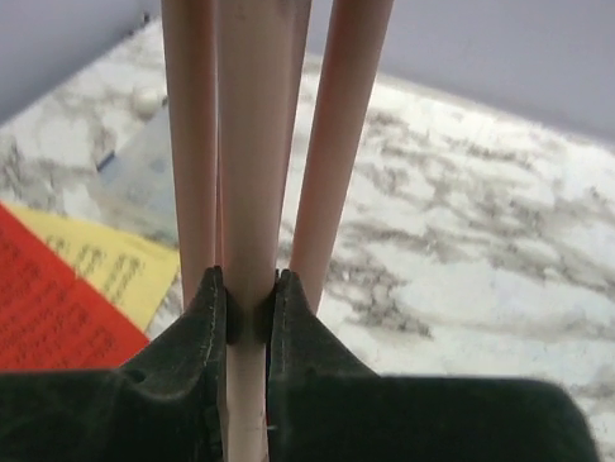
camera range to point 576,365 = 16.0 inches.
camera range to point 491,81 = 23.9 inches.
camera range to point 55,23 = 25.6 inches.
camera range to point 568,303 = 17.4 inches.
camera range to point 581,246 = 19.1 inches.
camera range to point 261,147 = 4.1 inches.
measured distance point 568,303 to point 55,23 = 27.6 inches.
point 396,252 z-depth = 18.6 inches.
